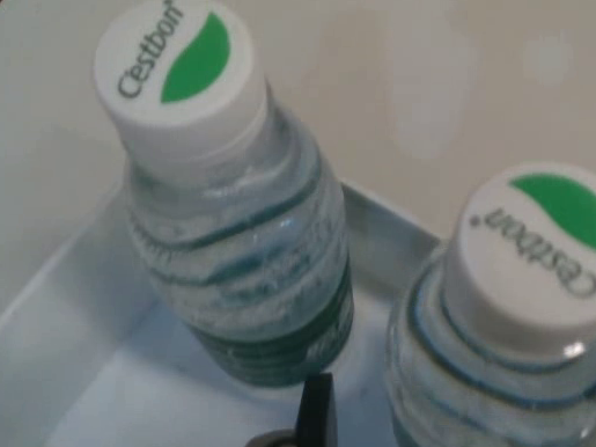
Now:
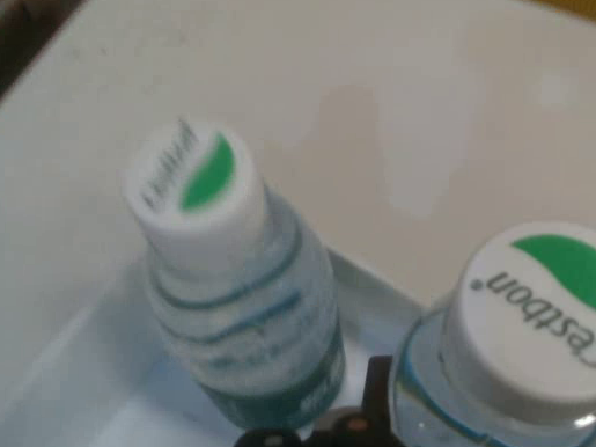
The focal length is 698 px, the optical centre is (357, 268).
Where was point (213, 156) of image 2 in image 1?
[203, 37]
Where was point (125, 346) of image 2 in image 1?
[108, 293]
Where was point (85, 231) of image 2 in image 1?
[62, 171]
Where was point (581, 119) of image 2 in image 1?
out of view
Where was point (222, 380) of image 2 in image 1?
[218, 322]
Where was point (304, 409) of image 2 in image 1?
[310, 357]
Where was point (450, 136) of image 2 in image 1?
[460, 66]
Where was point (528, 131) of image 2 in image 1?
[545, 60]
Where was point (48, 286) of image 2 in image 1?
[23, 232]
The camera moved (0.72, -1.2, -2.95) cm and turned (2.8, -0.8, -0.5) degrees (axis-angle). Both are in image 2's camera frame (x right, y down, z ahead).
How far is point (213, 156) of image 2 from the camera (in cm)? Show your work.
Match in image 1: (203, 37)
Lens distortion: small
Corrected for the turn = (203, 37) rotated by (-2.8, 0.8, 0.5) degrees = (217, 74)
Disparity in y = 74 - 156 = -82 px
Pixels from centre = 74 - 268 = -194 px
Depth = (focal length × move down - pixels from centre × move ahead) / disparity = (698 × (-1.2) - (-194) × (-2.95)) / (-82) = (-837.6 - 572.3) / (-82) = -1409.9 / (-82) = 17.2 cm
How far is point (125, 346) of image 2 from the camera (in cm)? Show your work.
Match in image 1: (108, 293)
Lens distortion: small
Corrected for the turn = (108, 293) rotated by (-2.8, 0.8, 0.5) degrees = (118, 325)
Disparity in y = 325 - 346 = -21 px
Pixels from centre = 325 - 268 = 57 px
Depth = (focal length × move down - pixels from centre × move ahead) / disparity = (698 × (-1.2) - 57 × (-2.95)) / (-21) = (-837.6 - (-168.15)) / (-21) = -669.45 / (-21) = 31.9 cm
